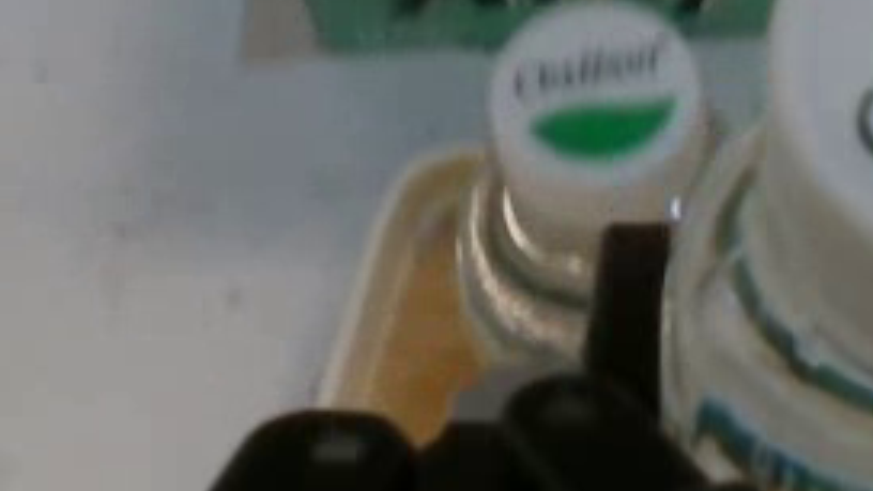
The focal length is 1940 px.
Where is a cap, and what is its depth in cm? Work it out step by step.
Position in the image: (601, 126)
Edge pixels: (495, 144), (701, 92)
Apparent size = √((701 - 495)² + (144 - 92)²) = 212 px
Physical size ≈ 3.1 cm
Depth = focal length × physical size / apparent size = 1940 × 3.1 / 212 = 28.4 cm
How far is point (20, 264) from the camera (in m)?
0.488
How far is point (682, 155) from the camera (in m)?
0.282
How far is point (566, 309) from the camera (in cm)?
31.3
